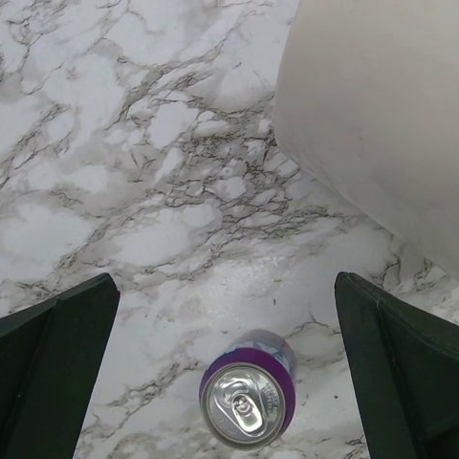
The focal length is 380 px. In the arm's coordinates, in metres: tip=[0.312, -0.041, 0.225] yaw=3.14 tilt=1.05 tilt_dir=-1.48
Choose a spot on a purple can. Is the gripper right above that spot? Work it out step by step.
Purple can: pixel (247, 387)
Going straight down, the gripper lands at: (269, 290)
Error right in the image ≈ -0.006 m
Error up in the image ≈ -0.063 m
Image right, in the arm's axes = (cos(yaw), sin(yaw)) = (cos(3.14), sin(3.14)) = (-1.000, 0.002)
Image up, in the arm's axes = (-sin(yaw), cos(yaw)) = (-0.002, -1.000)
Move = error right × image right + error up × image up = -0.006 × (-1.000, 0.002) + (-0.063) × (-0.002, -1.000) = (0.006, 0.063) m
Target = tip + move = (0.312, -0.041) + (0.006, 0.063) = (0.318, 0.022) m
Distance to move = √(0.006² + 0.063²) = 0.063 m
Lined up (within 0.02 m)? 0.063 ≥ 0.02, so no
